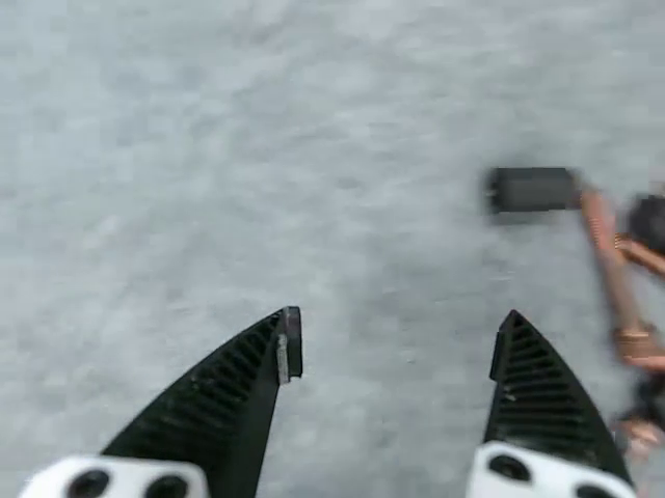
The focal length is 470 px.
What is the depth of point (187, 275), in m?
0.18
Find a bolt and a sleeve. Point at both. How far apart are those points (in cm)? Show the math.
Bolt: at (613, 281), depth ~ 20.8 cm
Sleeve: at (532, 189), depth ~ 18.7 cm
Difference in the image plane ~ 5.9 cm
Depth difference = 20.8 - 18.7 = 2.1 cm
Total distance = sqrt(difference in the image plane**2 + depth difference**2) = sqrt(5.9**2 + 2.1**2) = 6.3 cm
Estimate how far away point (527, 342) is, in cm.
11.3
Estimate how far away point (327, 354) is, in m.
0.20
